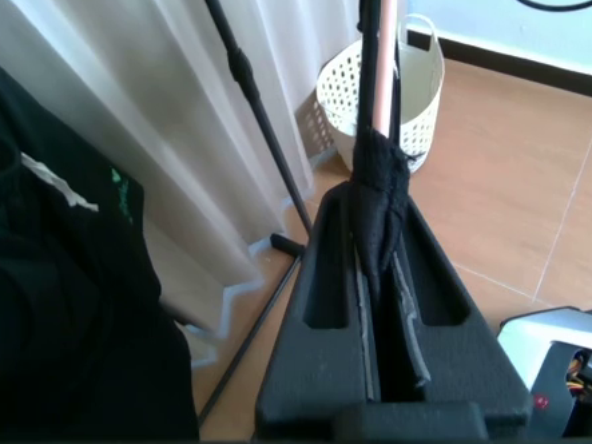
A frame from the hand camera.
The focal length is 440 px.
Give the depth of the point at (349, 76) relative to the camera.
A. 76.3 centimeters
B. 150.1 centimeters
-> B
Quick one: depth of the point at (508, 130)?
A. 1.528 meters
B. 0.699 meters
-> A
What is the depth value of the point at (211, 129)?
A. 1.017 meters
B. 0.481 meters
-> A
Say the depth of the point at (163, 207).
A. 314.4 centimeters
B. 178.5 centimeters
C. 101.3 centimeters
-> C
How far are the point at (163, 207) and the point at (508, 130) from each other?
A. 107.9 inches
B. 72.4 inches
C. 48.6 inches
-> C
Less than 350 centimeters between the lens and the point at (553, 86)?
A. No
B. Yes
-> B
